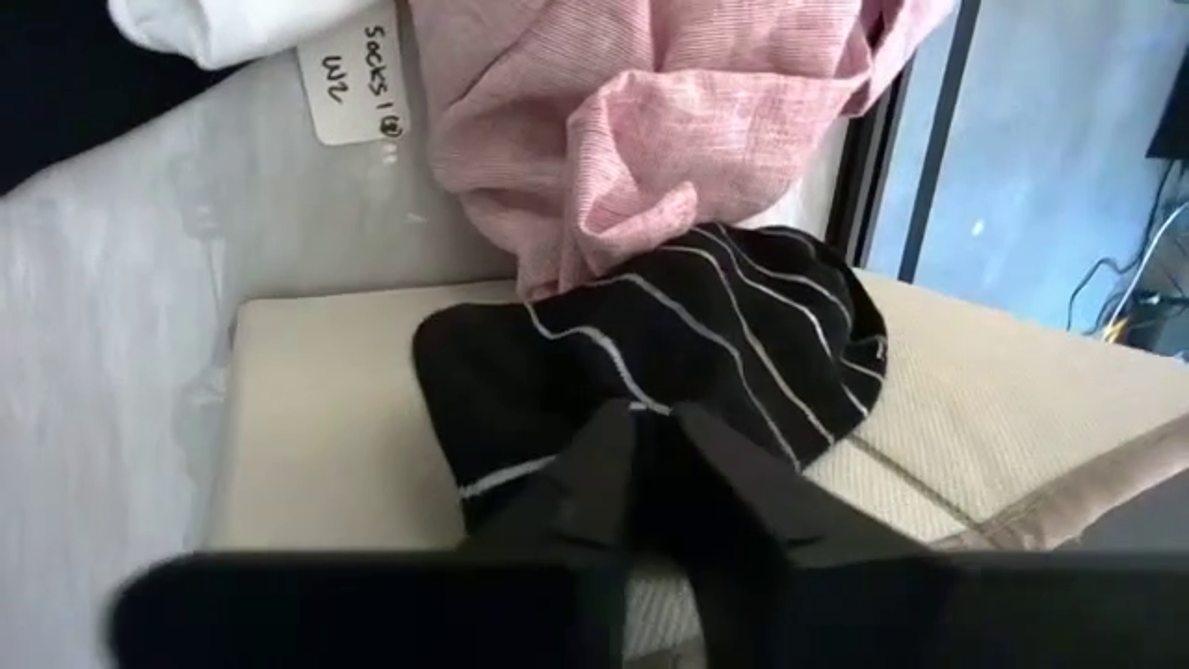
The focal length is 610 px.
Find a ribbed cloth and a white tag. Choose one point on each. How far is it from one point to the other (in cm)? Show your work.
Ribbed cloth: at (634, 114), depth ~ 17.1 cm
White tag: at (353, 75), depth ~ 22.0 cm
Offset in the image plane ~ 10.4 cm
Depth offset = 22.0 - 17.1 = 4.9 cm
Total distance = sqrt(offset in the image plane**2 + depth offset**2) = sqrt(10.4**2 + 4.9**2) = 11.5 cm
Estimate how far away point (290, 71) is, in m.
0.211
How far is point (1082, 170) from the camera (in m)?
1.901
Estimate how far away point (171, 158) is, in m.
0.204
